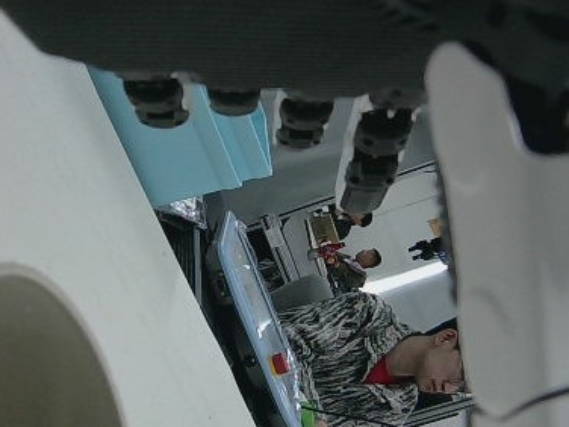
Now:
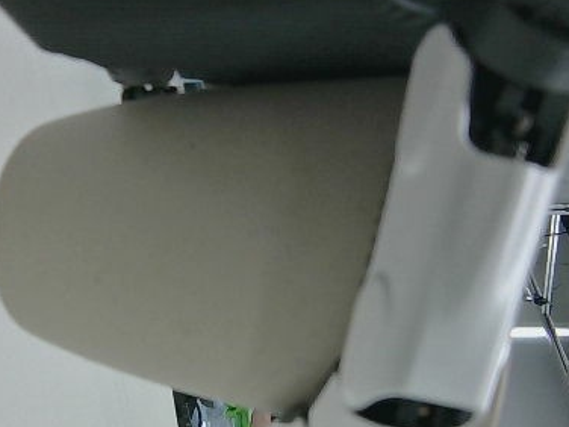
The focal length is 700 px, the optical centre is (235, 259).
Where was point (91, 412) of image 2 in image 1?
out of view
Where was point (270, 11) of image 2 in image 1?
on the gripper
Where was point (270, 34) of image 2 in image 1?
on the gripper
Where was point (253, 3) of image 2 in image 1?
on the gripper
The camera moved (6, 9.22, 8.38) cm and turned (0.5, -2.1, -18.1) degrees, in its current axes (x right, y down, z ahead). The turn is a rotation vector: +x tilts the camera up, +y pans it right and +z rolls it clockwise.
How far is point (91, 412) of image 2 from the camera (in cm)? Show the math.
In image 1: out of view, so can't triangulate
Estimated depth ≈ 53.4 cm
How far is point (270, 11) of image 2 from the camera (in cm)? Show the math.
In image 1: it moves with the camera, so can't triangulate
Estimated depth ≈ 8.3 cm
